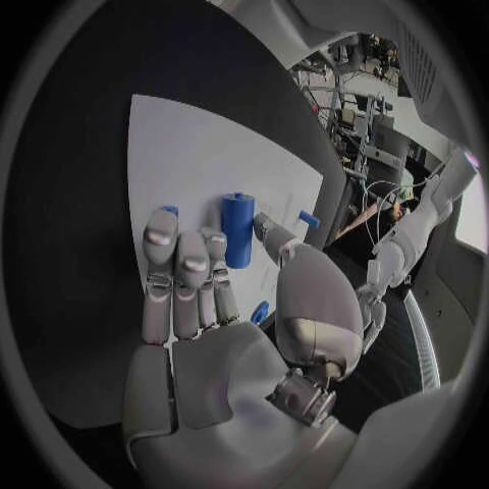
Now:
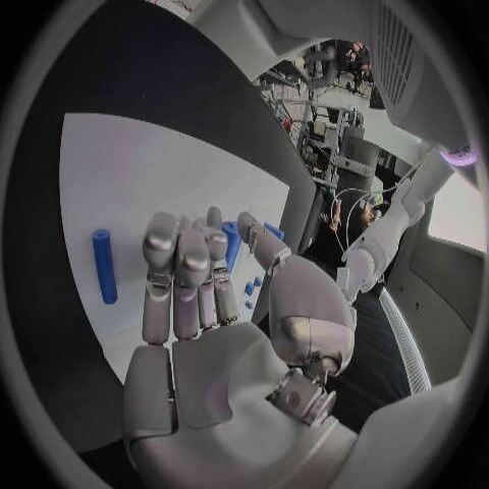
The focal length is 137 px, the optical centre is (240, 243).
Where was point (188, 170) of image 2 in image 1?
[237, 156]
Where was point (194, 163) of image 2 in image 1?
[241, 150]
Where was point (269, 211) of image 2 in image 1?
[303, 200]
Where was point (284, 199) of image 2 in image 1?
[318, 188]
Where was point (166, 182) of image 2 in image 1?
[217, 166]
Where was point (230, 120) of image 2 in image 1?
[271, 111]
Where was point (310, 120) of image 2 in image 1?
[338, 108]
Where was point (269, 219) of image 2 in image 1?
[304, 207]
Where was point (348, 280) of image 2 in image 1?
[379, 273]
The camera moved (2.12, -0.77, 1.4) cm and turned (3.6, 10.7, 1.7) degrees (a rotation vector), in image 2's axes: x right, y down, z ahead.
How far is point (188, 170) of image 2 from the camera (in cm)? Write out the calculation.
Match in image 1: (237, 156)
Lens distortion: too large to triangulate
Estimated depth: about 12.9 cm
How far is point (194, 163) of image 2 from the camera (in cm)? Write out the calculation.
Match in image 1: (241, 150)
Lens distortion: too large to triangulate
Estimated depth: about 13.1 cm
